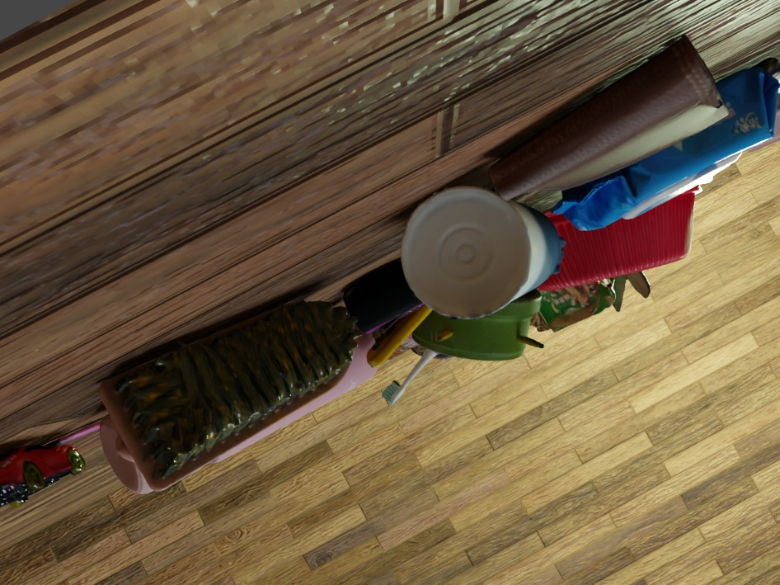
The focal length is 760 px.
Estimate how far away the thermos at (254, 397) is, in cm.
53.3
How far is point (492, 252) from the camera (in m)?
0.425
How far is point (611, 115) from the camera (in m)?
0.353
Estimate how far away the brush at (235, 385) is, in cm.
42.6
